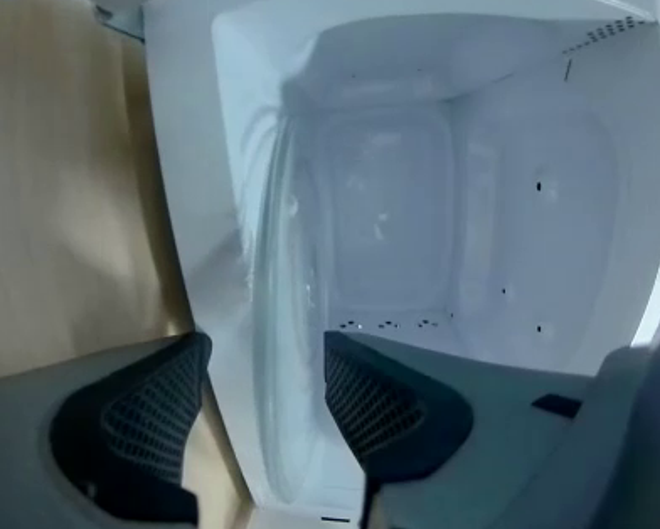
Question: How far back from the lens is pixel (90, 209)? No need to be exact.
Answer: about 0.06 metres

Question: What's the range from the camera to pixel (187, 324)? No need to be exact.
Answer: about 0.12 metres

Question: Does pixel (458, 216) appear closer to the camera than pixel (76, 96) in this picture? Reply YES or NO.
Answer: NO

Question: What's the 3D distance pixel (187, 324) to pixel (453, 285)? No need to be exact.
Answer: about 0.32 metres

Question: camera to pixel (453, 285) distance pls
No need to be exact.
Answer: about 0.34 metres

Question: What is the depth value of pixel (244, 297)? No need to be exact.
Answer: about 0.09 metres

Question: What's the z-distance of pixel (384, 209) from the camera? No need to be exact.
Answer: about 0.32 metres

